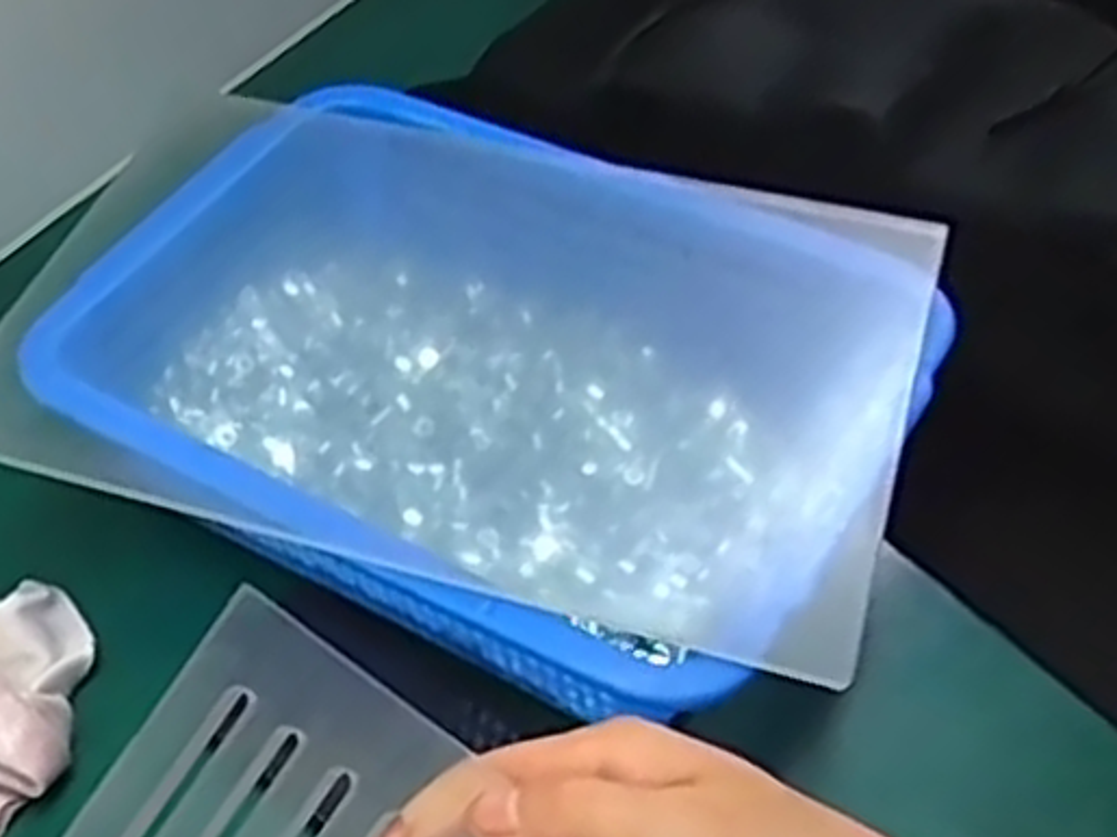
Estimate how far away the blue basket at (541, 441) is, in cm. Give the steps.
Opposite edges: (22, 338), (863, 622)
Real size ≈ 35.7 cm
Size in the image = √((863 − 22)² + (622 − 338)²) = 888 px
Focal length ≈ 1400 px
Depth = focal length × real size / size in the image = 1400 × 35.7 / 888 = 56.3 cm
